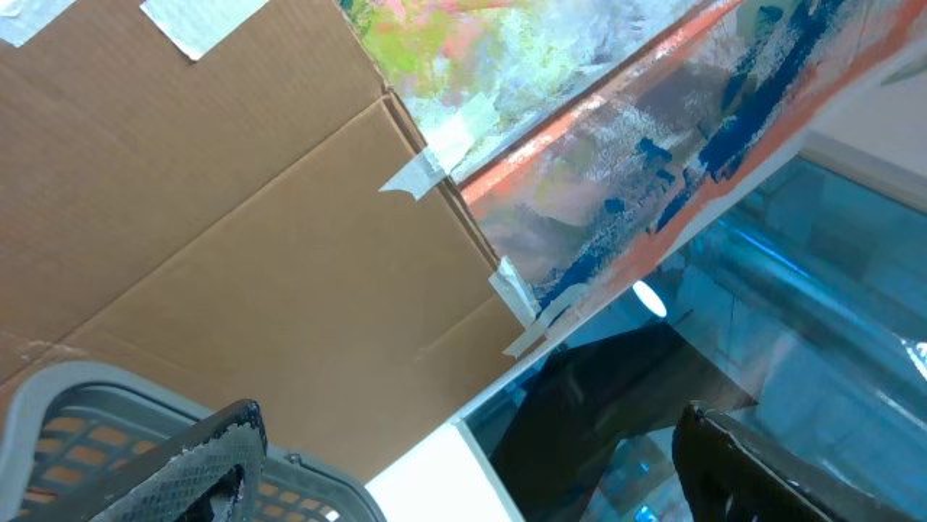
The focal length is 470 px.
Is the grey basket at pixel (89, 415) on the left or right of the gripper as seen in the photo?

left

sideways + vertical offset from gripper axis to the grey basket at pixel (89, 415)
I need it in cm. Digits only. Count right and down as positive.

[-28.9, 19.1]

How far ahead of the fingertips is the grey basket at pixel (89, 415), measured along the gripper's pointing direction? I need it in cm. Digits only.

19.7

